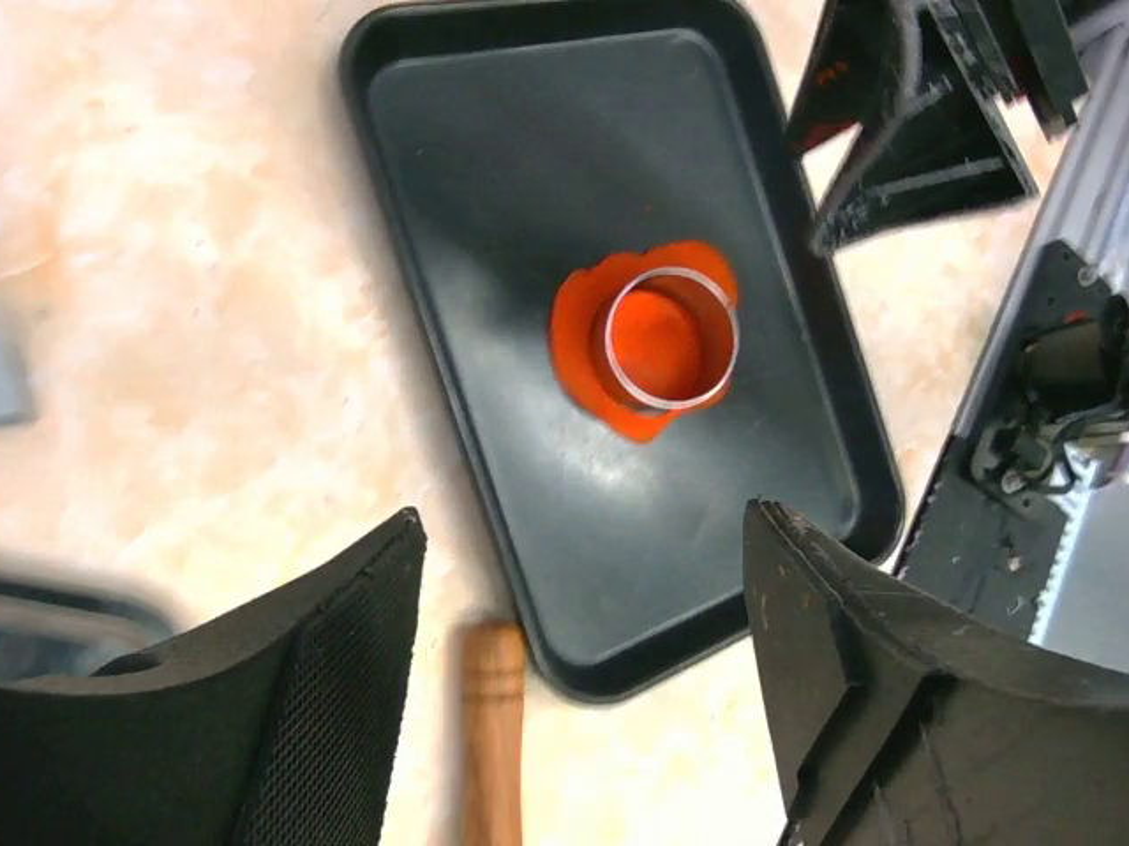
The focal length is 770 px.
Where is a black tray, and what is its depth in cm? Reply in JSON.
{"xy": [568, 122], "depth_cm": 40.6}
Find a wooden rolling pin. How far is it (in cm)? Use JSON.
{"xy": [491, 642], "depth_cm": 34.0}
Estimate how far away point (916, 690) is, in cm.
7.2
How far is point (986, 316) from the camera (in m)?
0.52
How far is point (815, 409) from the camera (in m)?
0.45
